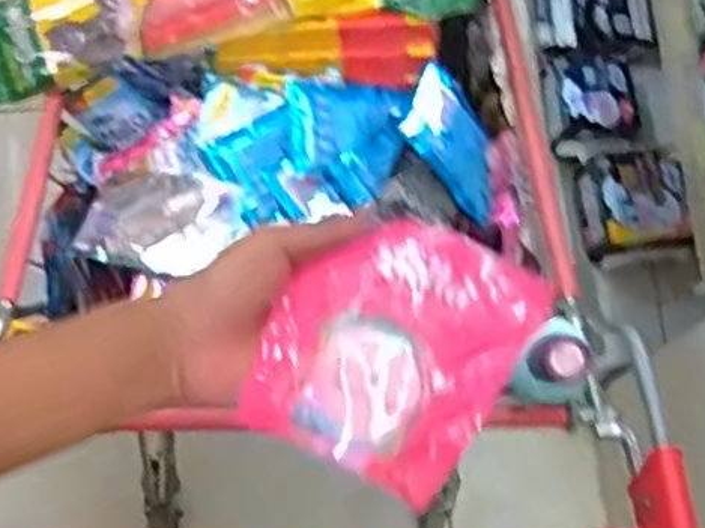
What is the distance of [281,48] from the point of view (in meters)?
0.701

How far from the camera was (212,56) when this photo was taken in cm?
70.5

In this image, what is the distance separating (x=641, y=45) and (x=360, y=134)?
2.850 feet

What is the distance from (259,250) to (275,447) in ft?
2.701

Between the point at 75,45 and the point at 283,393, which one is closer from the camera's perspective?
the point at 283,393

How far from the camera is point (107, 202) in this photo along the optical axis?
0.674 meters

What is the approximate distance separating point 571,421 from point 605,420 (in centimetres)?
2.3

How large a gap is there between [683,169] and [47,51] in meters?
0.913

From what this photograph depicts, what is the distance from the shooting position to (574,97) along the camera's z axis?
4.551 feet

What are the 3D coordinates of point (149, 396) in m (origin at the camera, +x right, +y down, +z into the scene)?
(-0.096, 0.063, 0.450)

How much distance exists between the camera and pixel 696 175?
130.3cm

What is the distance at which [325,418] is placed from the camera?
43.6 cm

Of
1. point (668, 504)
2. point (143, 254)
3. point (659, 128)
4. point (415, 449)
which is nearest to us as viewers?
point (415, 449)

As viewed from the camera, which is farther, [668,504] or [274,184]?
[274,184]

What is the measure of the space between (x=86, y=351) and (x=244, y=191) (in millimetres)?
225

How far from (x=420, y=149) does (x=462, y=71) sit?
0.387 ft

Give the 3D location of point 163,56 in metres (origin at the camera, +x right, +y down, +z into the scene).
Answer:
(-0.137, -0.149, 0.690)

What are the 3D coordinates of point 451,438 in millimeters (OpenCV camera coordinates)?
(46, 81, 447)

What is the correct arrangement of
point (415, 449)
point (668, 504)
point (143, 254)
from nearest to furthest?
point (415, 449)
point (668, 504)
point (143, 254)

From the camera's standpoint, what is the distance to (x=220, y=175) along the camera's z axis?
25.66 inches

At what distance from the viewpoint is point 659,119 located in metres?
1.354

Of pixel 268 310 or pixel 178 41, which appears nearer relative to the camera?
pixel 268 310

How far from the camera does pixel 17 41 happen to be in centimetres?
67.7
